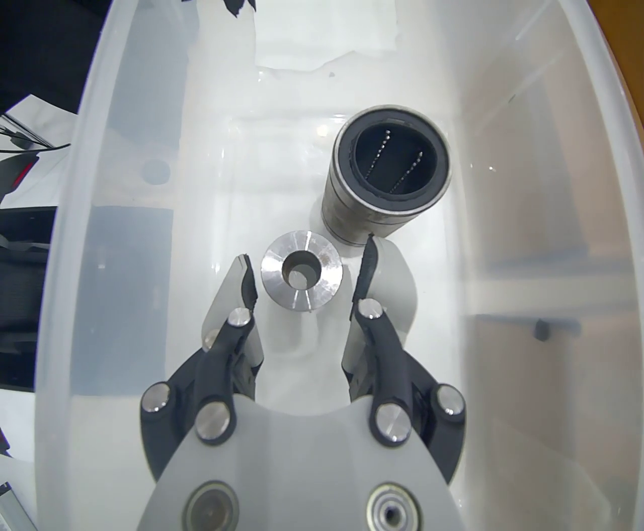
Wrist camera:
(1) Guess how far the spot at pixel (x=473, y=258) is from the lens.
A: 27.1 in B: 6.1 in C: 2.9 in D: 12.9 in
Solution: B: 6.1 in
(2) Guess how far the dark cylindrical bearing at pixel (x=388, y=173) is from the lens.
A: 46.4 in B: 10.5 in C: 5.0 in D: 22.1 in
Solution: C: 5.0 in
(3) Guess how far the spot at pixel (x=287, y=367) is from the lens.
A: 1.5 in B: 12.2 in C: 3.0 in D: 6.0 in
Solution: D: 6.0 in
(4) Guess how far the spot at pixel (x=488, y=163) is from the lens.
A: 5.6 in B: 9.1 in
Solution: A: 5.6 in
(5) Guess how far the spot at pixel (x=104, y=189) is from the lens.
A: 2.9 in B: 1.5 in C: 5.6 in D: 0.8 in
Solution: A: 2.9 in
